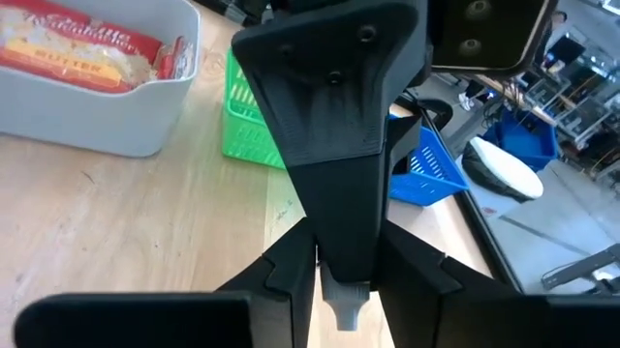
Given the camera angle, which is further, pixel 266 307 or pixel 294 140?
pixel 294 140

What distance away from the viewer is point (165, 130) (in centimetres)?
23.8

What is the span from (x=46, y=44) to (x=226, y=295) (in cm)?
26.2

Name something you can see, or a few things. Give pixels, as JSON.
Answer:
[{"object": "green mesh basket", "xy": [254, 121]}]

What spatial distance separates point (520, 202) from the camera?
1.572 meters

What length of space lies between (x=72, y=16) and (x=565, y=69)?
6009 millimetres

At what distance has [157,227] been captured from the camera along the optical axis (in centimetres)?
21.4

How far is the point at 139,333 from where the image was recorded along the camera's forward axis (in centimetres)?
3.6

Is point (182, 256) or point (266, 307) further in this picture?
point (182, 256)

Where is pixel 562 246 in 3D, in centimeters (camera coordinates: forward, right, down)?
(291.0, 236.8, 66.2)

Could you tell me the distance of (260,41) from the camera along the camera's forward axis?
0.086 m

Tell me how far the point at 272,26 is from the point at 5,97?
194mm

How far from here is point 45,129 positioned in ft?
0.668

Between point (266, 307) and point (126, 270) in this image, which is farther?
point (126, 270)

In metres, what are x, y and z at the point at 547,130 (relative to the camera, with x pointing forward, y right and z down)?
(2.692, 2.062, -0.403)

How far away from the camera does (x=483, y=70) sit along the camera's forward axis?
0.478 ft

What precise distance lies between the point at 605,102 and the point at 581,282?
363.8 centimetres

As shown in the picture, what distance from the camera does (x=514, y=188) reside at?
4.819ft
